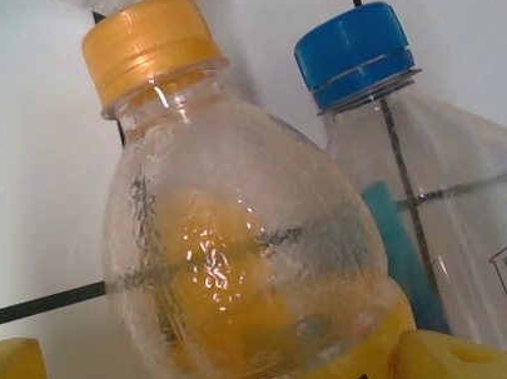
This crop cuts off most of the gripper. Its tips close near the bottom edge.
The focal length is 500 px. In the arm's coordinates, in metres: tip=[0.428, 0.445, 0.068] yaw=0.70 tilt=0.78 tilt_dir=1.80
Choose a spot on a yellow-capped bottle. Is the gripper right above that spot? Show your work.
Yellow-capped bottle: at (263, 314)
Where the gripper would land: (217, 361)
Error right in the picture ~ 0.005 m
Error up in the picture ~ 0.009 m
Picture right, in the arm's axes = (cos(yaw), sin(yaw)) = (cos(0.70), sin(0.70)) = (0.765, 0.644)
Picture up, in the arm's axes = (-sin(yaw), cos(yaw)) = (-0.644, 0.765)
Move = error right * picture right + error up * picture up = 0.005 * (0.765, 0.644) + 0.009 * (-0.644, 0.765) = (-0.002, 0.010) m
New position = tip + move = (0.428, 0.445) + (-0.002, 0.010) = (0.426, 0.455) m
Length of the move = sqrt((-0.002)**2 + 0.010**2) = 0.010 m
Lined up (within 0.02 m)? 0.010 < 0.02, so yes
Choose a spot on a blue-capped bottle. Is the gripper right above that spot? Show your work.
Blue-capped bottle: at (445, 179)
Where the gripper would land: (217, 361)
Error right in the picture ~ 0.066 m
Error up in the picture ~ 0.041 m
Picture right, in the arm's axes = (cos(yaw), sin(yaw)) = (cos(0.70), sin(0.70)) = (0.765, 0.644)
Picture up, in the arm's axes = (-sin(yaw), cos(yaw)) = (-0.644, 0.765)
Move = error right * picture right + error up * picture up = 0.066 * (0.765, 0.644) + 0.041 * (-0.644, 0.765) = (0.024, 0.074) m
New position = tip + move = (0.428, 0.445) + (0.024, 0.074) = (0.452, 0.519) m
Length of the move = sqrt(0.024**2 + 0.074**2) = 0.078 m
Lined up (within 0.02 m)? 0.078 >= 0.02, so no
